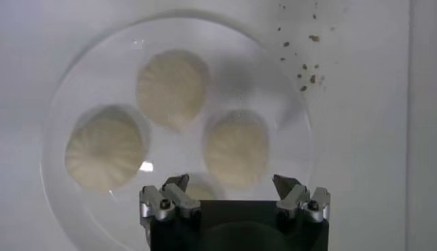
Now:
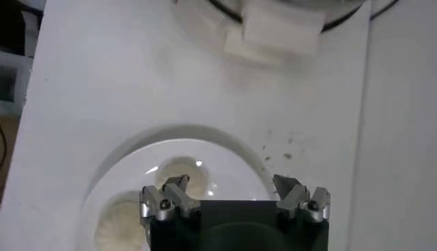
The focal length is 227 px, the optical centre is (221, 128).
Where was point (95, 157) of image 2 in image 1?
[54, 69]
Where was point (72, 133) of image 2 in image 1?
[13, 40]
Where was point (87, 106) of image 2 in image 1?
[24, 0]
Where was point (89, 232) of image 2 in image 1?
[64, 164]
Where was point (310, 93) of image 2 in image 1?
out of view
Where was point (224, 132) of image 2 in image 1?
[222, 14]
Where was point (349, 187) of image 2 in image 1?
[404, 71]
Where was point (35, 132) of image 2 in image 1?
out of view
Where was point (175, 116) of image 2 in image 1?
[149, 0]
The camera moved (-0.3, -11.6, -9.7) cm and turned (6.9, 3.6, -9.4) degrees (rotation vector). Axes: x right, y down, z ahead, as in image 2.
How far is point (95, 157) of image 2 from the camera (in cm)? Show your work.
Match in image 1: (54, 69)
Lens distortion: small
With the camera's turn undone = (54, 69) rotated by (-6.9, -3.6, 9.4) degrees = (47, 67)
Shift in y = 67 - 157 = -90 px
Pixels from centre = 67 - 128 = -61 px
Depth = (focal length * move down - pixels from centre * move ahead) / shift = (227 * (-11.6) - (-61) * (-9.7)) / (-90) = (-2633.2 - 591.7) / (-90) = -3224.9 / (-90) = 35.8 cm
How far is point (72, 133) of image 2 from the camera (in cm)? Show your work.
Match in image 1: (13, 40)
Lens distortion: small
With the camera's turn undone = (13, 40) rotated by (-6.9, -3.6, 9.4) degrees = (12, 32)
Shift in y = 32 - 133 = -101 px
Pixels from centre = 32 - 128 = -96 px
Depth = (focal length * move down - pixels from centre * move ahead) / shift = (227 * (-11.6) - (-96) * (-9.7)) / (-101) = (-2633.2 - 931.2) / (-101) = -3564.4 / (-101) = 35.3 cm
